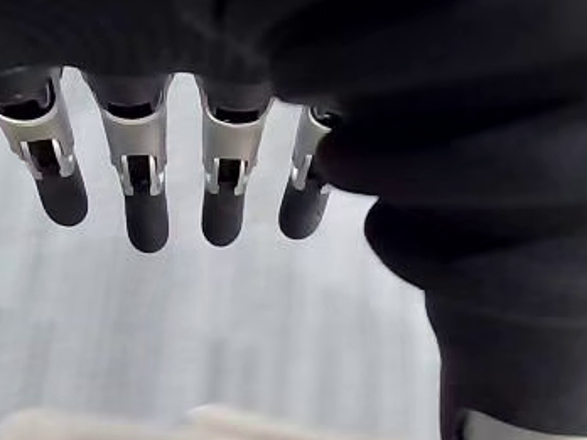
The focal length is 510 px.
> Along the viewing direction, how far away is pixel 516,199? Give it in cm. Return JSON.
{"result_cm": 5.4}
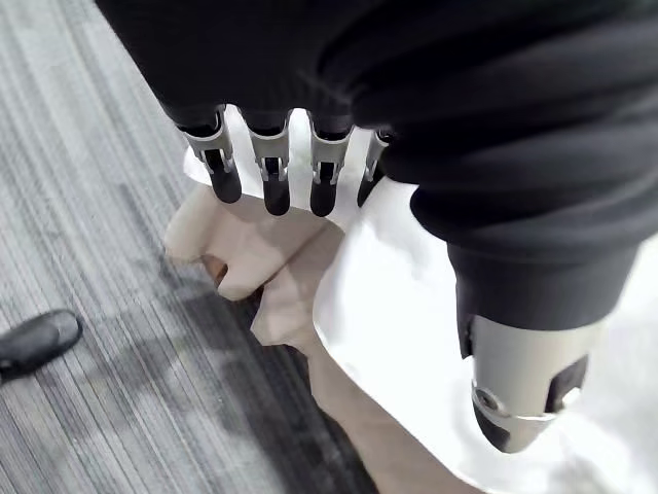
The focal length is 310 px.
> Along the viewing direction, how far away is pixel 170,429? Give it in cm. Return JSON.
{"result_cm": 49.2}
